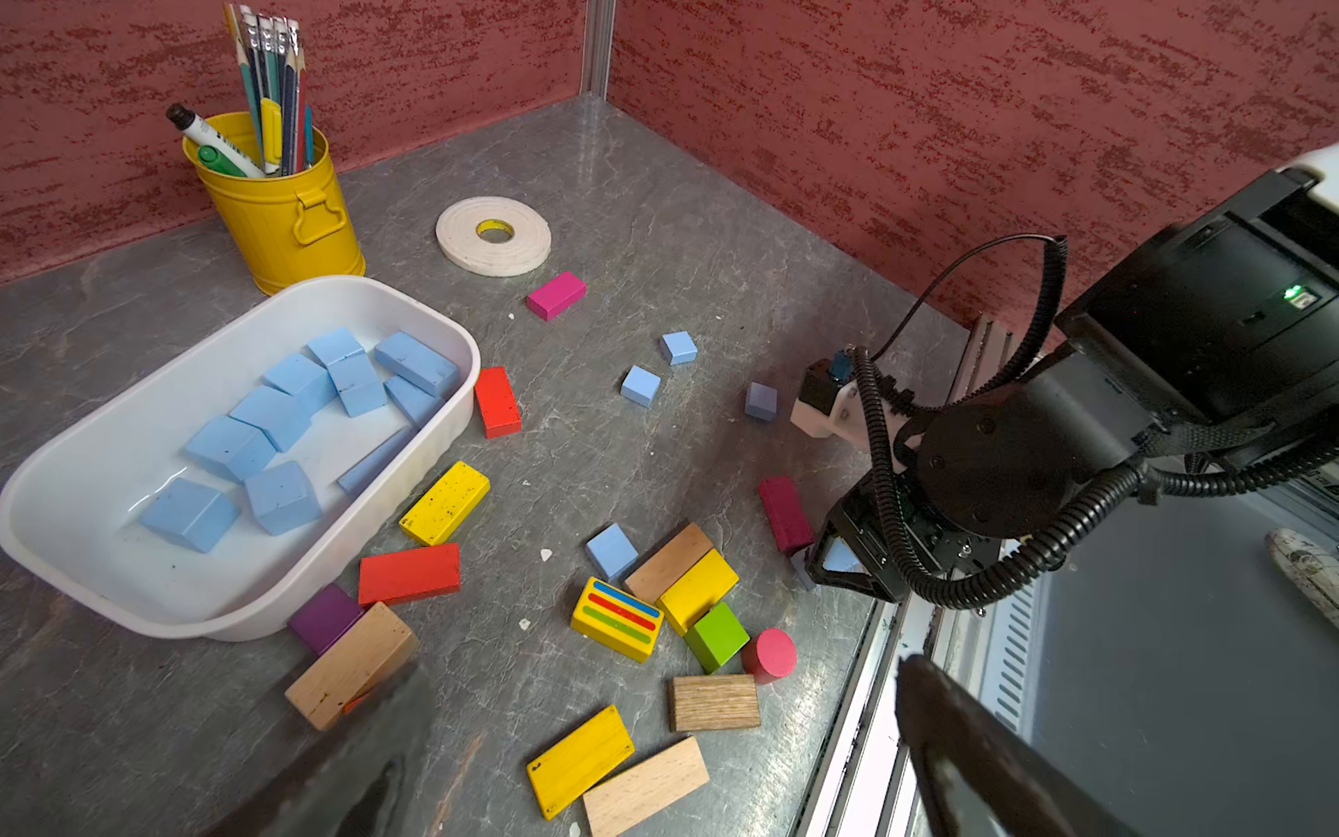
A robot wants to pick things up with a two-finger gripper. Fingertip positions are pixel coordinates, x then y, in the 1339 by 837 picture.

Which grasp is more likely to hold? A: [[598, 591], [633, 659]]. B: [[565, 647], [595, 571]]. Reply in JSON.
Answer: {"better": "B", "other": "too_narrow"}

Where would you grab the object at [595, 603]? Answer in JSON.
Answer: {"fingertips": [[599, 662], [628, 589]]}

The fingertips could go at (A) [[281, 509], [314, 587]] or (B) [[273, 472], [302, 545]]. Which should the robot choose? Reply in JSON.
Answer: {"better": "B", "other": "finger_hits_object"}

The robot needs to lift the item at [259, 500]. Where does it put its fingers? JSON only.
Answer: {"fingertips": [[291, 557], [302, 458]]}

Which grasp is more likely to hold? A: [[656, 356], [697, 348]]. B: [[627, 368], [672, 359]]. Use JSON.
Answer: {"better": "A", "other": "finger_hits_object"}

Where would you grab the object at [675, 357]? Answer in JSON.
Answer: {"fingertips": [[646, 345], [706, 360]]}

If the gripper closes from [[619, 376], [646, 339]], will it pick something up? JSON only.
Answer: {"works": false, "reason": "slips"}

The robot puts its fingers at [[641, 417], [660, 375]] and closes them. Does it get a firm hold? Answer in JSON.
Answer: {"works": true}

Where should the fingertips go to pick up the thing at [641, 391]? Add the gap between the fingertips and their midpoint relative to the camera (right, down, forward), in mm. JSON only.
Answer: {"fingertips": [[616, 379], [663, 401]], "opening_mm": 51, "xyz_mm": [-24, -22, 463]}

